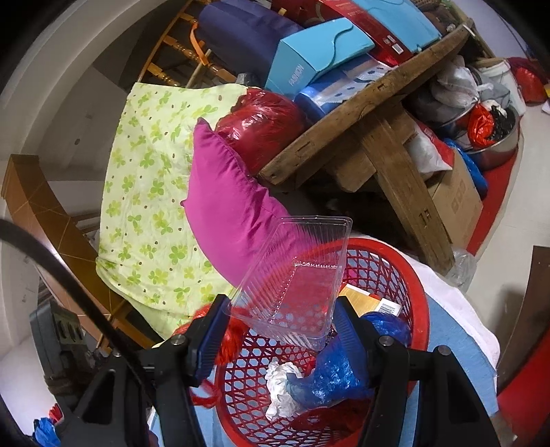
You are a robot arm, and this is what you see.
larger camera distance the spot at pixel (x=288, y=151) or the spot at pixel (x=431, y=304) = the spot at pixel (x=288, y=151)
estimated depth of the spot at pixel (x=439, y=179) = 48.4 cm
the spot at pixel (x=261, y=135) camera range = 35.0 cm
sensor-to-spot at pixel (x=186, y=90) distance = 71.6 cm
